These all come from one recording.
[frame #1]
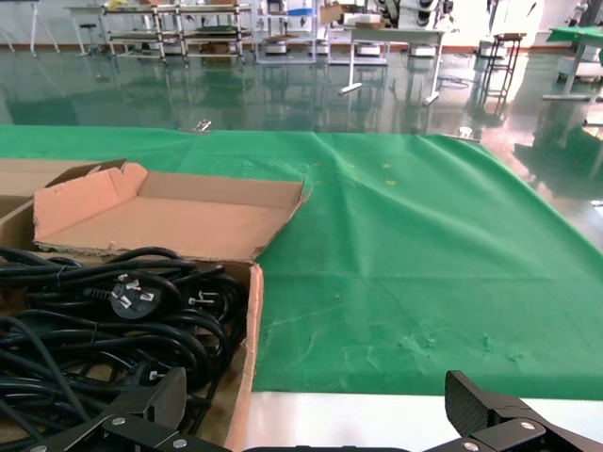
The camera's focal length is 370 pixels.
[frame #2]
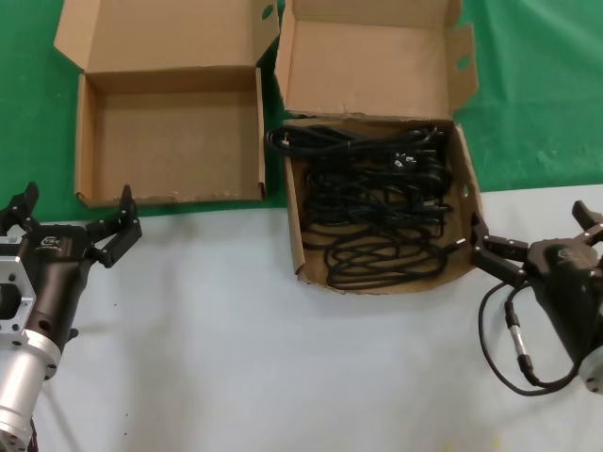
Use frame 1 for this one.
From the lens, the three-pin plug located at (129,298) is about 11 inches away.
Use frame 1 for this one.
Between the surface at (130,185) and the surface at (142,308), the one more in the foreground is the surface at (142,308).
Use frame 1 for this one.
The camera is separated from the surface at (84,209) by 17 inches.
